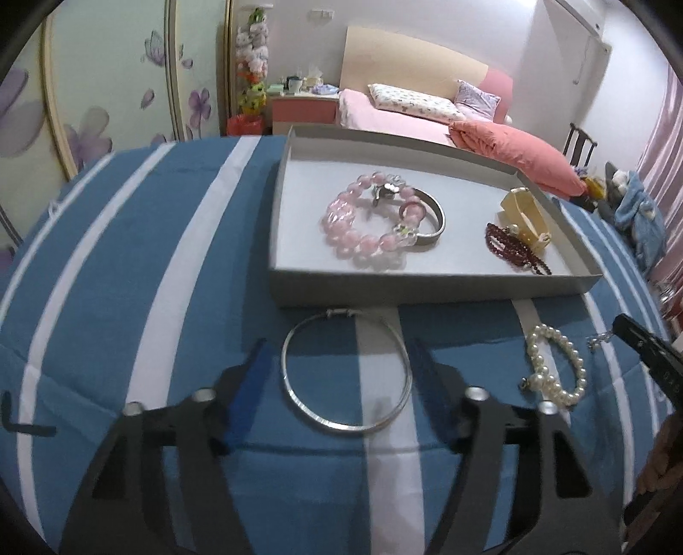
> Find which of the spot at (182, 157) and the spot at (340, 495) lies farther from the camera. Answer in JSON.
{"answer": "spot at (182, 157)"}
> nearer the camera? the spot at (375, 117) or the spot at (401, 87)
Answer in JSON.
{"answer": "spot at (375, 117)"}
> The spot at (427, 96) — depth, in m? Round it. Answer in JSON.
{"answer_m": 1.53}
